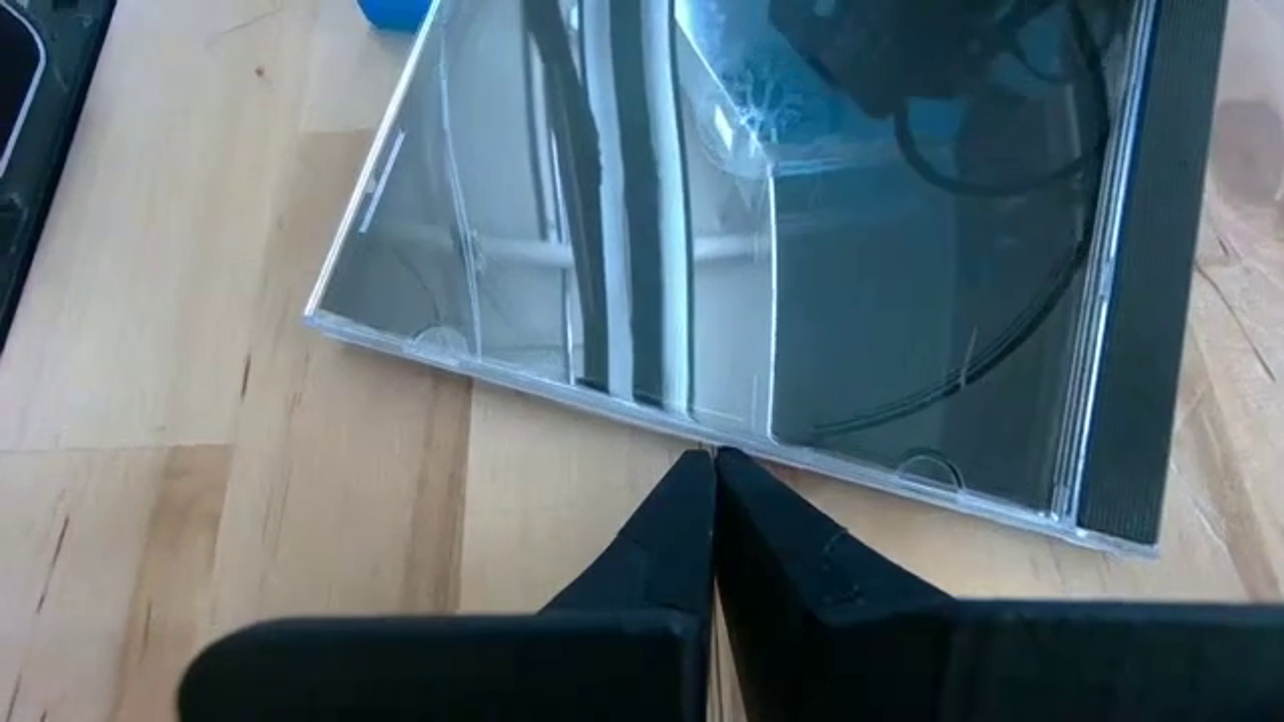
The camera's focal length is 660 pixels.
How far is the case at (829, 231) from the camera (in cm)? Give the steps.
True span ≈ 14.8 cm
Edges: (362, 172), (1188, 278)
Span in pixels = √((1188 - 362)² + (278 - 172)²) = 833 px
Distance from the camera = focal length · true span / span in pixels = 660 · 14.8 / 833 = 11.7 cm
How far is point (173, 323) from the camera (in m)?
0.118
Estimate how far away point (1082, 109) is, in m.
0.120
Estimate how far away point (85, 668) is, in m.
0.099
